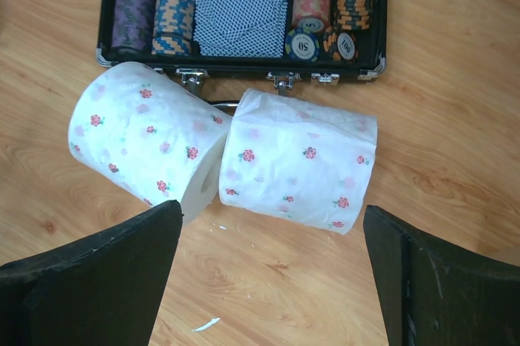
Give the lateral move that would center the gripper on the case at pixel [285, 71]. Answer in centimeters. Use a full sentence.
Lining my fingers up with the case takes a sideways move of 0.7 cm right.
Left/right offset of the white dotted paper towel roll at pixel [298, 162] with respect to the end effector (centimeters)? Use a full sentence.
The left-right offset of the white dotted paper towel roll at pixel [298, 162] with respect to the end effector is 1.7 cm right.
What is the forward (approach-axis) distance from the jaw tips to the white dotted paper towel roll at pixel [298, 162] (centimeters)? Use a full sentence.
In the gripper's forward direction, the gap from the tips to the white dotted paper towel roll at pixel [298, 162] measures 7.5 cm.
Need depth of the case from the camera. Answer in centimeters. Use a full sentence.
From where the picture was taken, the case is about 31.3 cm away.
